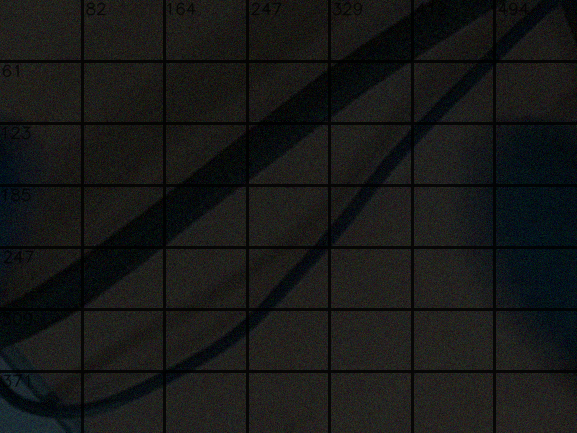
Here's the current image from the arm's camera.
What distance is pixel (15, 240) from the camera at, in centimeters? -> 28.6cm
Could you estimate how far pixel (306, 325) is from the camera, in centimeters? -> 34.0cm
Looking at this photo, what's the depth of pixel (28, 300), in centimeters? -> 27.5cm
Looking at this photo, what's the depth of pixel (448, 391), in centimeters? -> 37.6cm
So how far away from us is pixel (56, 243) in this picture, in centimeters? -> 29.1cm
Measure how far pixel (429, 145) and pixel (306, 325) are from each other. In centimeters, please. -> 8.5cm
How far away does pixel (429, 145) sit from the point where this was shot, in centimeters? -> 32.0cm
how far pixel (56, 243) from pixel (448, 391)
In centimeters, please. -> 18.3cm
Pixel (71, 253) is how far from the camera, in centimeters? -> 29.4cm
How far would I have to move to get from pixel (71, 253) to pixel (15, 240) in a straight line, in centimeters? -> 2.0cm
